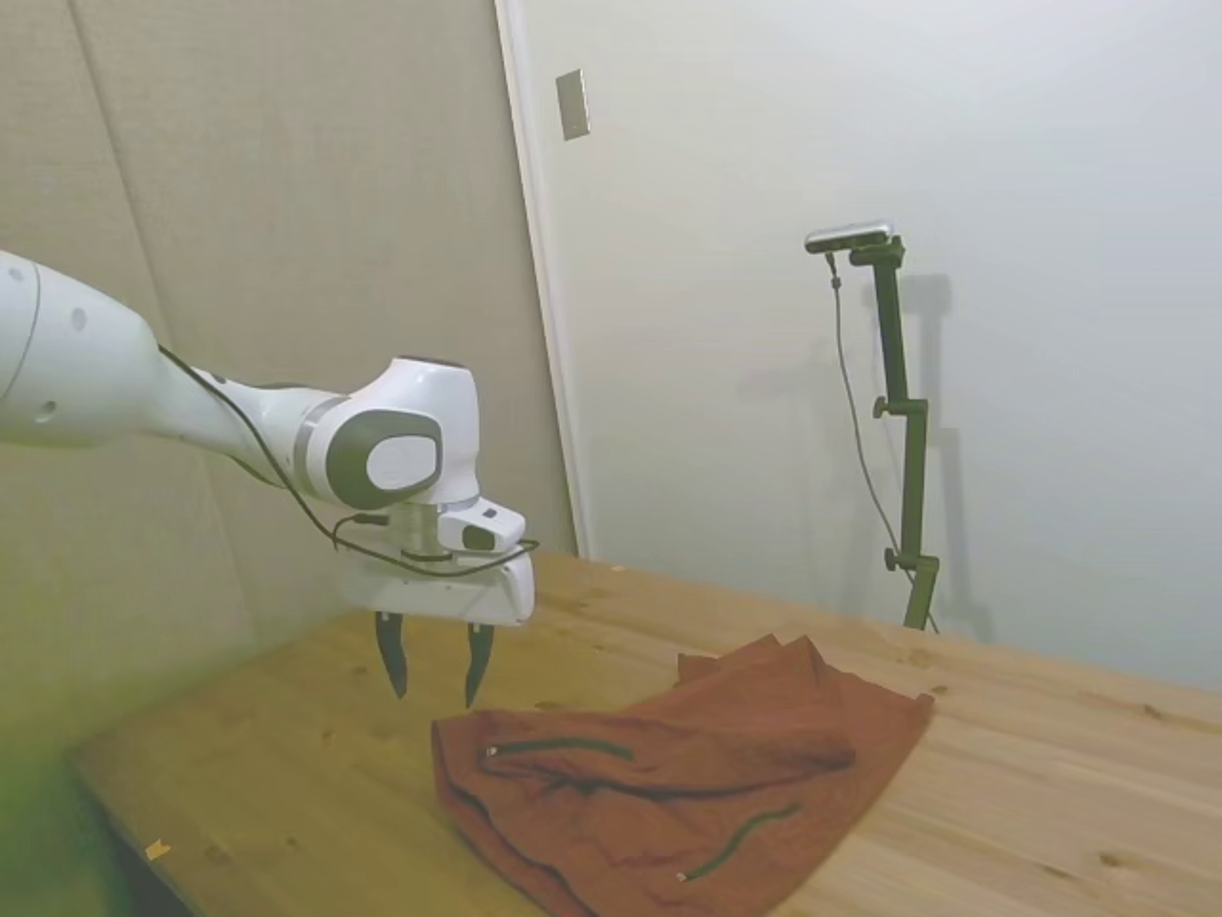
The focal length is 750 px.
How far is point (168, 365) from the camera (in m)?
0.576
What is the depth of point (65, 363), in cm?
42.7
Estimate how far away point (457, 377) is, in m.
0.690
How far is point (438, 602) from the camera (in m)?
0.741
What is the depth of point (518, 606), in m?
0.723
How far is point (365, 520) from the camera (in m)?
0.752
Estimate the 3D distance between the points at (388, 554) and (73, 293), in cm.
36.9
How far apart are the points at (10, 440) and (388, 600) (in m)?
0.371
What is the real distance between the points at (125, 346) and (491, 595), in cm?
38.3
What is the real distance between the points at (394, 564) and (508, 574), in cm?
12.1
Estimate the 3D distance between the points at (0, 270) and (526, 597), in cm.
46.7
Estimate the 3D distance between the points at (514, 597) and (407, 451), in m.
0.182
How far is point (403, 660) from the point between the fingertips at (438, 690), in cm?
4.8
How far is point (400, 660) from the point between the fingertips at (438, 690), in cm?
5.2
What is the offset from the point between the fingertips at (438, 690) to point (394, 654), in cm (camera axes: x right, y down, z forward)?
-4.2, -4.1, -1.3
